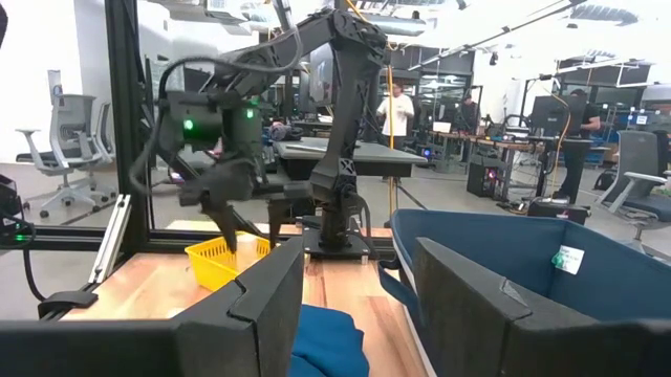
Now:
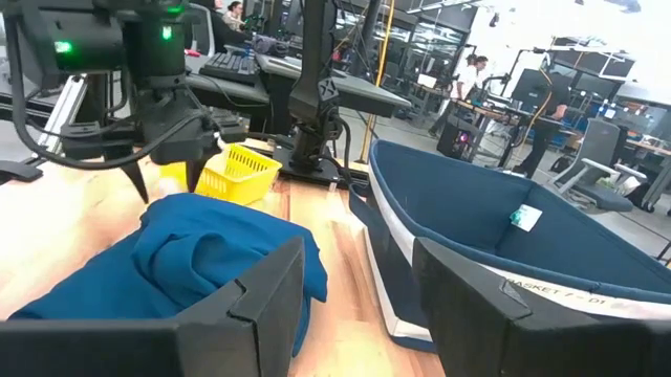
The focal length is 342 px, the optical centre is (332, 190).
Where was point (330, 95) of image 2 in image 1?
[348, 173]
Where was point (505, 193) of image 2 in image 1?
[540, 237]
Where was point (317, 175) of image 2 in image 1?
[347, 251]
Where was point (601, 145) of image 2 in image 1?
[641, 154]
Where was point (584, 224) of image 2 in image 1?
[632, 259]
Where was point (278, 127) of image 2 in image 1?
[304, 206]
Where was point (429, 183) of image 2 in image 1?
[458, 242]
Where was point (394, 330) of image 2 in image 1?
out of view
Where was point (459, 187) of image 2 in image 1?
[490, 240]
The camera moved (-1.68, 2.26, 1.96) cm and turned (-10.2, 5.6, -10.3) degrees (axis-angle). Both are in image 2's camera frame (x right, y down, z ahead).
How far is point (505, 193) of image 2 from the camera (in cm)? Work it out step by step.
In image 1: (540, 237)
Lens distortion: small
With the camera's turn undone = (540, 237) rotated by (10.2, -5.6, 10.3) degrees = (488, 206)
Parallax in x = 488 - 505 = -17 px
Pixels from centre = 488 - 332 = 156 px
Depth = (focal length × move right - pixels from centre × move ahead) / parallax = (342 × (-1.68) - 156 × 1.96) / (-17) = (-574.56 - 305.76) / (-17) = -880.32 / (-17) = 51.8 cm
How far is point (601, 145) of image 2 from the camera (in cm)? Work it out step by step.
In image 1: (641, 154)
Lens distortion: small
With the camera's turn undone = (641, 154) rotated by (10.2, -5.6, 10.3) degrees = (597, 147)
Parallax in x = 597 - 601 = -4 px, too small to triangulate
Depth by eye ≈ 304.0 cm
